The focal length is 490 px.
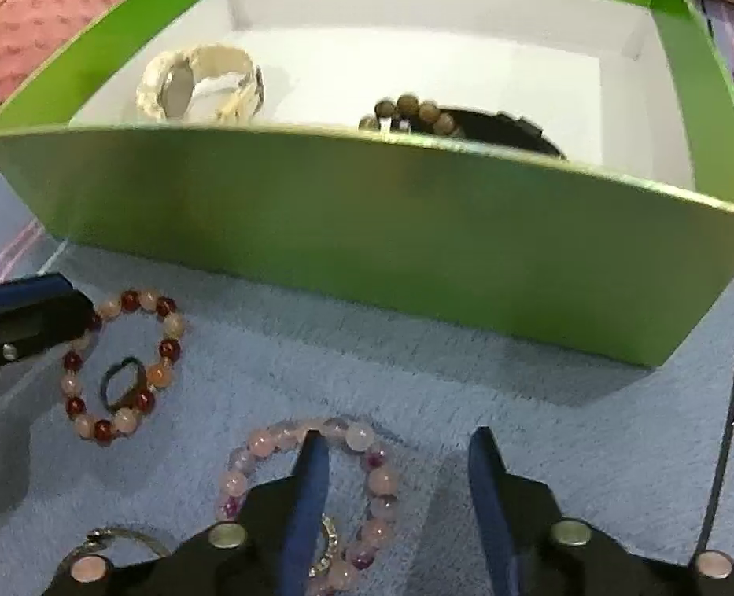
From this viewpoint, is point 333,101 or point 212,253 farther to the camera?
point 333,101

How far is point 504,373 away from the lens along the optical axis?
0.142 meters

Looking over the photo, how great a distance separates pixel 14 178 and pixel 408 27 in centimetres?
23.1

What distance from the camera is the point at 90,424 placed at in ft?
0.490

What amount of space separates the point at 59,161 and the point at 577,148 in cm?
20.8

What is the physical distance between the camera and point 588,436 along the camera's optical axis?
0.127 meters

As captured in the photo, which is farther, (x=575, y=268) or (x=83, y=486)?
(x=83, y=486)

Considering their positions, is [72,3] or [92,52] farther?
[72,3]

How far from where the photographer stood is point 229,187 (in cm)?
12.8

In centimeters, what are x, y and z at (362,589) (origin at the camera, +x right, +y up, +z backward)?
(-0.2, -7.8, -11.4)

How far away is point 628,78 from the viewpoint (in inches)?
8.48

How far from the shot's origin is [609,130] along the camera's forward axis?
19.5 cm

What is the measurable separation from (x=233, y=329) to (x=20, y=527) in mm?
116

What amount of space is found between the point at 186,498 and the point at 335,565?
0.168 ft

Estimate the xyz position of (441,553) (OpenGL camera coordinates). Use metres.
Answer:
(0.019, -0.069, -0.116)

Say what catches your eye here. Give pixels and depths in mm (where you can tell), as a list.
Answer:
- green box (378,218): 120 mm
- cream watch (201,83)
- pale pink bracelet (381,483)
- thin metal ring (110,535)
- red-and-peach bead bracelet (171,320)
- small dark ring (119,380)

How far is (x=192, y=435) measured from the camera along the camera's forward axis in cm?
14.5

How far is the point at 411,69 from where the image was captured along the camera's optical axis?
23.8 cm
